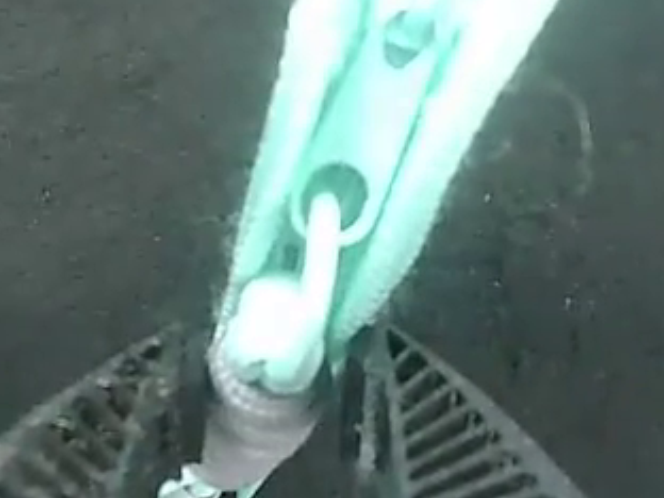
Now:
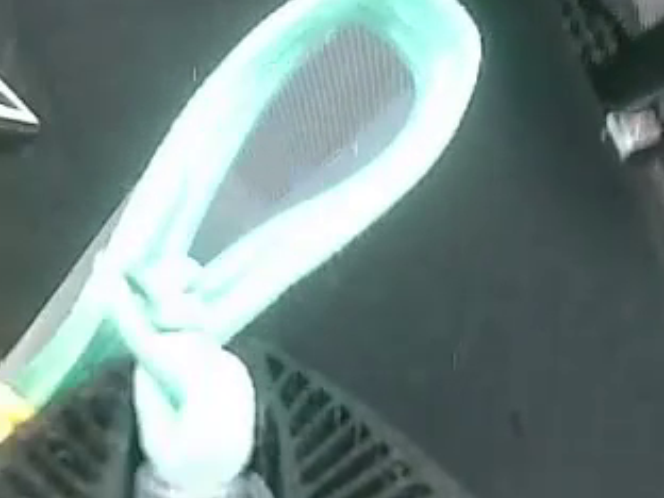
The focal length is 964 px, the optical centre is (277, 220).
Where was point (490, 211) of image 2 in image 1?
out of view
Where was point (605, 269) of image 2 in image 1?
out of view
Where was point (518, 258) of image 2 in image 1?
out of view
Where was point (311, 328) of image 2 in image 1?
[603, 134]
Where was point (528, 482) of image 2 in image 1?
out of view
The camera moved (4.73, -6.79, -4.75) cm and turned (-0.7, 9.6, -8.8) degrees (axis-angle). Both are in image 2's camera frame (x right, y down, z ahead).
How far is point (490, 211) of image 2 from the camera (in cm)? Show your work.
Same point in image 1: out of view, so can't triangulate
Depth by eye ≈ 48.2 cm
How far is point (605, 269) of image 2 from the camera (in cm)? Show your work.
Same point in image 1: out of view, so can't triangulate
Depth by eye ≈ 50.6 cm
